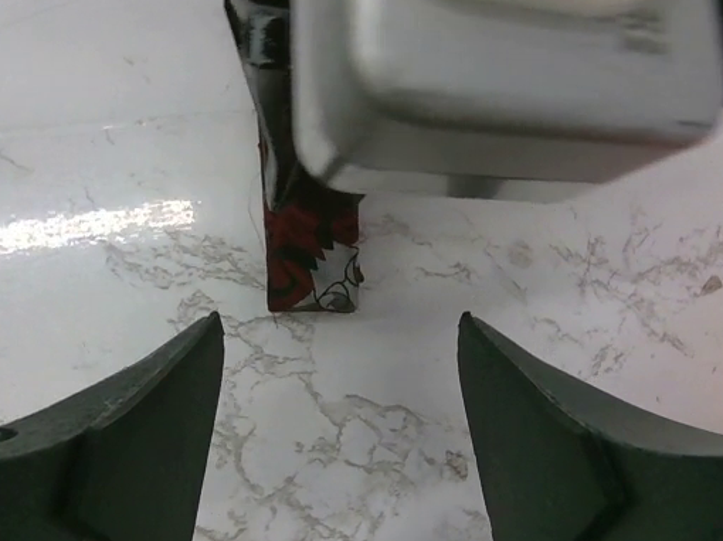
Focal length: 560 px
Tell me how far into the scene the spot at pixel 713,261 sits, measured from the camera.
Approx. 28.2 centimeters
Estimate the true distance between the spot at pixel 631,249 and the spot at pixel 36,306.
Approx. 26.0 centimeters
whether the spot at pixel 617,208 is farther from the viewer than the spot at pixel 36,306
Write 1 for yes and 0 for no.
1
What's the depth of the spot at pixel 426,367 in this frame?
Approx. 23.0 centimeters
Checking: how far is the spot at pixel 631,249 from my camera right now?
Approx. 27.0 centimeters
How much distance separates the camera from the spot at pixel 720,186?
Approx. 29.5 centimeters
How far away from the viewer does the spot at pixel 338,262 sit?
Approx. 20.6 centimeters
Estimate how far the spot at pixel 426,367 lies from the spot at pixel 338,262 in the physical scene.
Approx. 6.0 centimeters
